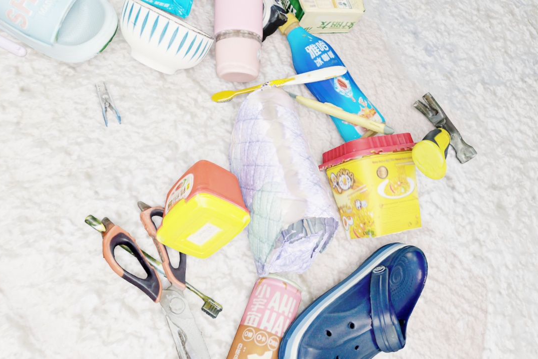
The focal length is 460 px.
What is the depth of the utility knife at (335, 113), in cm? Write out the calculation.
Edge pixels: (288, 94), (392, 133)
Actual span across the view ≈ 15.2 cm
Apparent span = √((392 − 288)² + (133 − 94)²) = 111 px
Distance = focal length × actual span ÷ apparent span = 460 × 15.2 ÷ 111 = 63.0 cm
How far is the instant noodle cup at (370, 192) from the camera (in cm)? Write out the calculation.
Edge pixels: (370, 137), (370, 237)
Actual span across the view ≈ 13.4 cm
Apparent span = 237 − 137 = 100 px
Distance = focal length × actual span ÷ apparent span = 460 × 13.4 ÷ 100 = 61.6 cm
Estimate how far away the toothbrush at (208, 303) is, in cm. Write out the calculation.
Edge pixels: (88, 215), (218, 313)
Actual span across the view ≈ 18.5 cm
Apparent span = √((218 − 88)² + (313 − 215)²) = 163 px
Distance = focal length × actual span ÷ apparent span = 460 × 18.5 ÷ 163 = 52.2 cm
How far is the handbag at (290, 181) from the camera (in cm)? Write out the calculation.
Edge pixels: (258, 89), (304, 271)
Actual span across the view ≈ 21.4 cm
Apparent span = √((304 − 258)² + (271 − 89)²) = 188 px
Distance = focal length × actual span ÷ apparent span = 460 × 21.4 ÷ 188 = 52.4 cm
